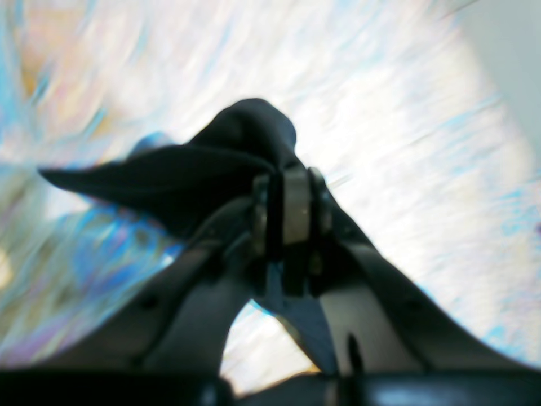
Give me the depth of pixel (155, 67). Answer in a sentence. I'd estimate 22.9cm.
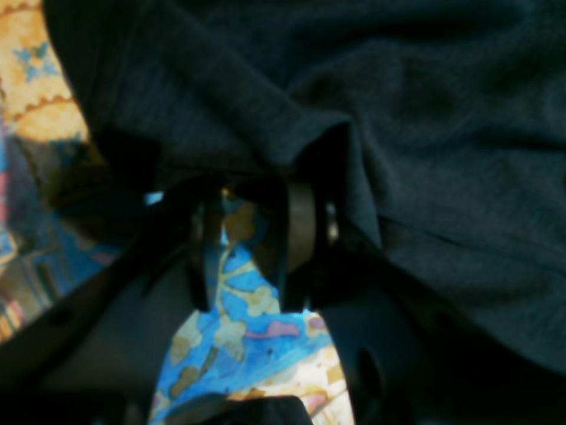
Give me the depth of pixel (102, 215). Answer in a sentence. I'd estimate 10.7cm.
